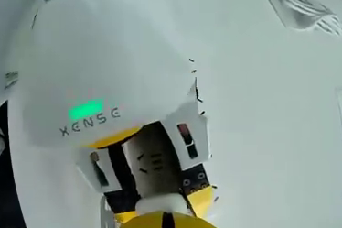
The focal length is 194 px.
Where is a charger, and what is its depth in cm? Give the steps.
Location: (162, 202)
Endpoints: (136, 204), (187, 204)
Size in the image = 187 - 136 = 51 px
Physical size ~ 3.6 cm
Depth = focal length * physical size / size in the image = 194 * 3.6 / 51 = 13.7 cm
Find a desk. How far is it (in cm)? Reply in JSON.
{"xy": [287, 114], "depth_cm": 25.5}
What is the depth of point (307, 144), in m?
0.261
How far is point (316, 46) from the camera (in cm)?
30.0
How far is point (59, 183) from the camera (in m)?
0.181
